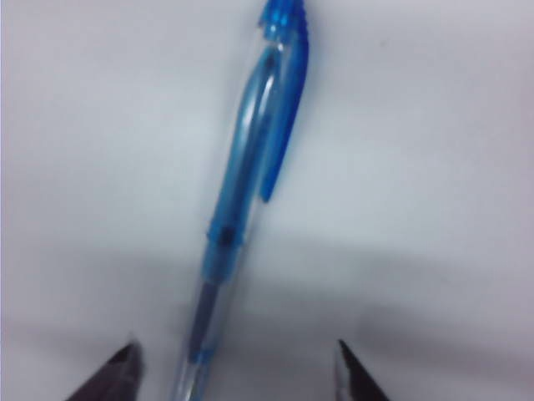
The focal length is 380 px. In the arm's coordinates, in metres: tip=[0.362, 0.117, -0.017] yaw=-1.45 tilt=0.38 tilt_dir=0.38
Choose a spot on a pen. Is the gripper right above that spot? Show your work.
Pen: pixel (273, 88)
Spot straight below the gripper: (254, 297)
Error right in the picture ≈ 0.006 m
Error up in the picture ≈ 0.065 m
Picture right, in the arm's axes = (cos(yaw), sin(yaw)) = (cos(-1.45), sin(-1.45)) = (0.121, -0.993)
Picture up, in the arm's axes = (-sin(yaw), cos(yaw)) = (0.993, 0.121)
Move = error right * picture right + error up * picture up = 0.006 * (0.121, -0.993) + 0.065 * (0.993, 0.121) = (0.065, 0.002) m
New position = tip + move = (0.362, 0.117) + (0.065, 0.002) = (0.427, 0.119) m
Distance to move = sqrt(0.065^2 + 0.002^2) = 0.065 m
Lined up (within 0.02 m)? 0.065 >= 0.02, so no
